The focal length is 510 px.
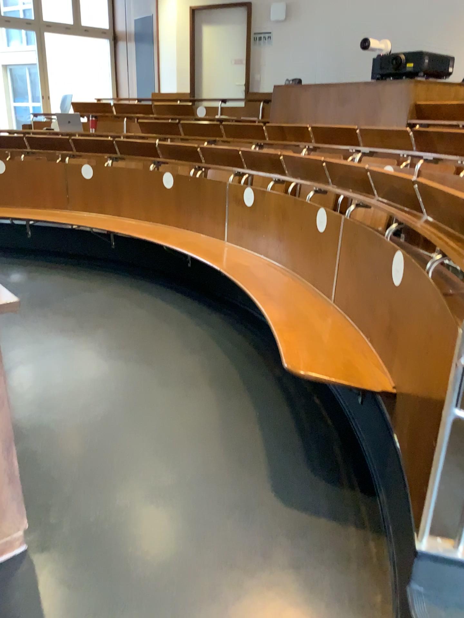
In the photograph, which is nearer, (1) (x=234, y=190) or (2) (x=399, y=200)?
(2) (x=399, y=200)

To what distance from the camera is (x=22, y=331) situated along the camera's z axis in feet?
12.4

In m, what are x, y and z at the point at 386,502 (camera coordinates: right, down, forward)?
(0.61, 0.78, 2.00)

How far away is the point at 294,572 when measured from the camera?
1.80 metres

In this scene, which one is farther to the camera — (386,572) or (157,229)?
(157,229)

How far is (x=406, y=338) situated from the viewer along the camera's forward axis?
6.20ft

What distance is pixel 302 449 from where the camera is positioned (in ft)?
8.18

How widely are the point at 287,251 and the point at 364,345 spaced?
1221 mm

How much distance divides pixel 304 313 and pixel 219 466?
991mm

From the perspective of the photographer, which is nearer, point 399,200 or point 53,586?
point 53,586

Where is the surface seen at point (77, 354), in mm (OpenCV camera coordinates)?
(-1030, 353, 3443)

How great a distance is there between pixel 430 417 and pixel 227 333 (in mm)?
2424

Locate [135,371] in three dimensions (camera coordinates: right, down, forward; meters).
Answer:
(-0.60, 0.44, 3.23)

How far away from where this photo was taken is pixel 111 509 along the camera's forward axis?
81.4 inches

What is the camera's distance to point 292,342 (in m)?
2.50

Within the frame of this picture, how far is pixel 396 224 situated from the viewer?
7.36 ft

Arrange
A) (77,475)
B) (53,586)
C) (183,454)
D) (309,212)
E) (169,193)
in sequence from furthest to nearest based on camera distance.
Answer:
(169,193) > (309,212) > (183,454) > (77,475) > (53,586)

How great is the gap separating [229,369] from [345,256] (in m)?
1.05

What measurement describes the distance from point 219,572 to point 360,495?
2.38ft

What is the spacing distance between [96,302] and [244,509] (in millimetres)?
2755

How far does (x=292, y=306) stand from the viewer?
2994 mm

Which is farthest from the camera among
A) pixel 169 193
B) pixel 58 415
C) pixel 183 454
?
pixel 169 193

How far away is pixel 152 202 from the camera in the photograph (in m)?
4.96
